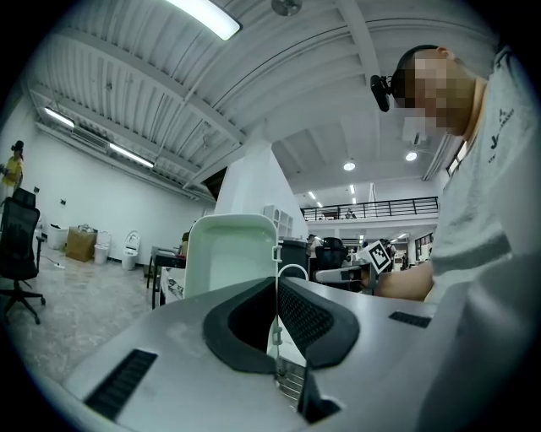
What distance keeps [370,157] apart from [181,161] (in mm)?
7889

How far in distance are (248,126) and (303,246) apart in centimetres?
185.6

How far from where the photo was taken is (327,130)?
4.641 metres

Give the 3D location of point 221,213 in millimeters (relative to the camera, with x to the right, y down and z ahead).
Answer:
(-865, -18, 2010)

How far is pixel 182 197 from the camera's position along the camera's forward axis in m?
3.715

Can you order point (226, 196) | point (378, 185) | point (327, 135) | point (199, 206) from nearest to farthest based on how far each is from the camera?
point (226, 196) → point (199, 206) → point (327, 135) → point (378, 185)

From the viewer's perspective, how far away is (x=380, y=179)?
5.226m

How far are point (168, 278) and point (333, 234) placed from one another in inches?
258.49

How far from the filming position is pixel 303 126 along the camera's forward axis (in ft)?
4.362

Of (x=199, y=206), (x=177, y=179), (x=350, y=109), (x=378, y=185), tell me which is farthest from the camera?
(x=378, y=185)

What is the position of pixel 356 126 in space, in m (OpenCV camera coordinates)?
(3.401, -3.645, 4.107)

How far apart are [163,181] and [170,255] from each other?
2709 mm

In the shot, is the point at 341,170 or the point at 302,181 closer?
the point at 341,170

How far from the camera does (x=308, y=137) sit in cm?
509.2

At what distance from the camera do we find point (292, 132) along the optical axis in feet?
4.745

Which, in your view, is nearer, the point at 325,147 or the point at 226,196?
the point at 226,196

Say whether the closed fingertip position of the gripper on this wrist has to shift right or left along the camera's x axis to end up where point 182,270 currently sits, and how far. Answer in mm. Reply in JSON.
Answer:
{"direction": "left", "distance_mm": 1093}

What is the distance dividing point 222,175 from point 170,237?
102.98 inches

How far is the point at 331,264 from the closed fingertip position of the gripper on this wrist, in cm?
181.8

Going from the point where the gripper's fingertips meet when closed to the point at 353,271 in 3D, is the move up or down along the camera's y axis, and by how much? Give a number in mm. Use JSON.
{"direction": "down", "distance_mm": 76}

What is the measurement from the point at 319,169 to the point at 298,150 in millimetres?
1783

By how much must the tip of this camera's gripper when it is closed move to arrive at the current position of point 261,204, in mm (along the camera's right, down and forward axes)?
(-146, -172, 1336)

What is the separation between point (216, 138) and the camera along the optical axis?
1.944 meters

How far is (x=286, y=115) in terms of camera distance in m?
1.358

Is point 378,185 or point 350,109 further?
point 378,185

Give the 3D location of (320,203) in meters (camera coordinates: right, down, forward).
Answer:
(2.977, -0.715, 7.802)

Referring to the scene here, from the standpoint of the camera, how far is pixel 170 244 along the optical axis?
325.7 centimetres
